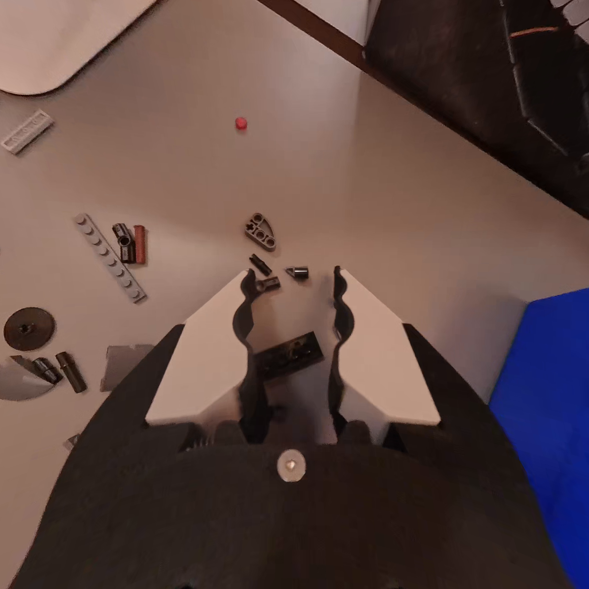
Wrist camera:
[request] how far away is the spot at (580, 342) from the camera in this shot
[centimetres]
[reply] Approx. 11.9 centimetres
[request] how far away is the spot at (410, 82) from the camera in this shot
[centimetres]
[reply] Approx. 18.9 centimetres
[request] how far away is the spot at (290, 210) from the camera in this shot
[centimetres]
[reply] Approx. 16.8 centimetres
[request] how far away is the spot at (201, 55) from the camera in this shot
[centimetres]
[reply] Approx. 18.1 centimetres
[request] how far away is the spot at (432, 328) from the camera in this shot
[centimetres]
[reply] Approx. 16.3 centimetres
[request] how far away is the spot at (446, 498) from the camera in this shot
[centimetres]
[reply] Approx. 4.5 centimetres
